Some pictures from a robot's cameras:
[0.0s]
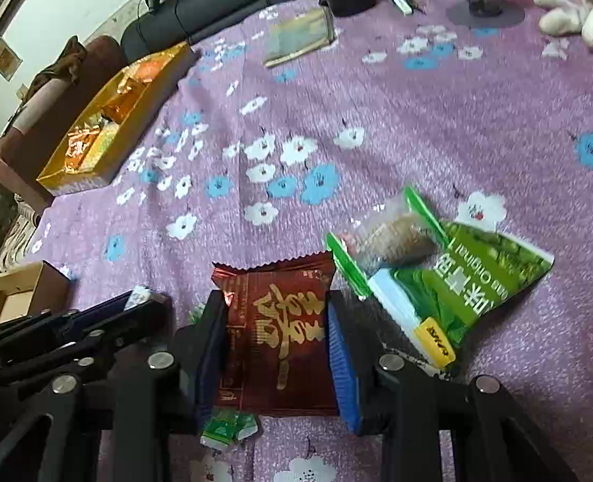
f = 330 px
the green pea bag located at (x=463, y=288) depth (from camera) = 96 millimetres.
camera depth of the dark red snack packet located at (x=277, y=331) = 105 millimetres.
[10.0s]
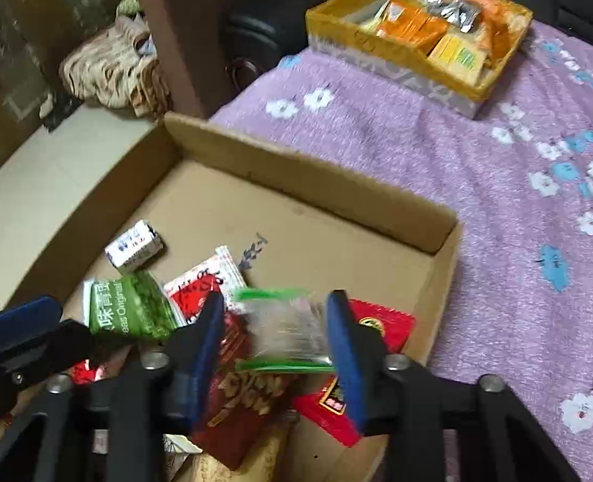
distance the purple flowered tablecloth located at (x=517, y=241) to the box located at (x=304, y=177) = 139 millimetres.
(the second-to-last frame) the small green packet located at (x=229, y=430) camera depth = 124 millimetres.
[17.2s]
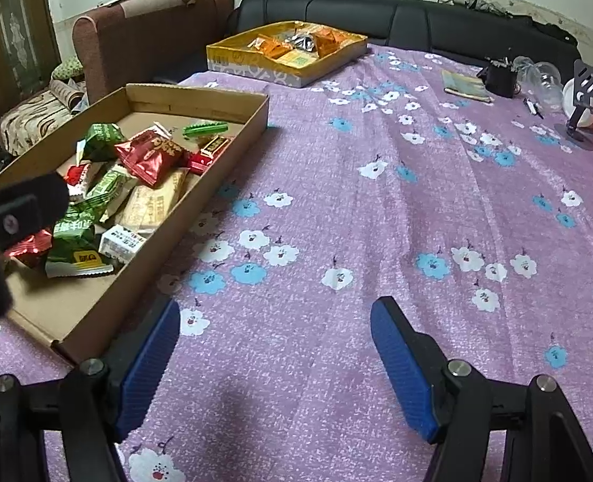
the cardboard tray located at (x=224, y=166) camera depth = 251 millimetres.
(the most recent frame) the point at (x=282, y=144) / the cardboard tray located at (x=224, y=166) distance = 85 millimetres.
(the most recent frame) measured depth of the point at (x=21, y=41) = 1748 millimetres.
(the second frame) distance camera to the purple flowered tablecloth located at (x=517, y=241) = 170 millimetres.
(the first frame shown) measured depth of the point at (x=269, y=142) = 229 millimetres.
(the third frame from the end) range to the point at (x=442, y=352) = 107 millimetres.
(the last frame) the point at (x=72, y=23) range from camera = 2005 millimetres.
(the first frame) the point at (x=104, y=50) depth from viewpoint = 1310 millimetres.
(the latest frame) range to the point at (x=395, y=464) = 118 millimetres.
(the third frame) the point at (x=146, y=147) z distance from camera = 240 millimetres.
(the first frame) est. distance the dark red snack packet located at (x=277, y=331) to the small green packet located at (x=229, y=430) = 60 millimetres.
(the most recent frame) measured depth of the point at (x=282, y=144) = 315 millimetres.
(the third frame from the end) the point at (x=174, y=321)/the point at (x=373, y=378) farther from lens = The point at (x=174, y=321).
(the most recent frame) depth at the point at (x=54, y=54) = 2175 millimetres.
